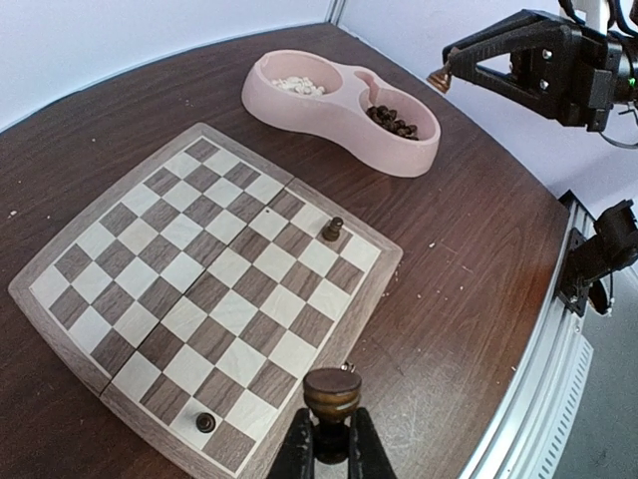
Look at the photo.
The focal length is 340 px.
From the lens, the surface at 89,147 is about 336 millimeters away.
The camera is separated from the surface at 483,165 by 538 millimeters.
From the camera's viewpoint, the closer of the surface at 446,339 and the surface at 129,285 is the surface at 129,285.
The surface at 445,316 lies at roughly 354 millimeters from the camera.
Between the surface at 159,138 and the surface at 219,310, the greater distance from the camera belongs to the surface at 159,138.
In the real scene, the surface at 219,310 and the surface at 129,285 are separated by 84 millimeters, point to point.
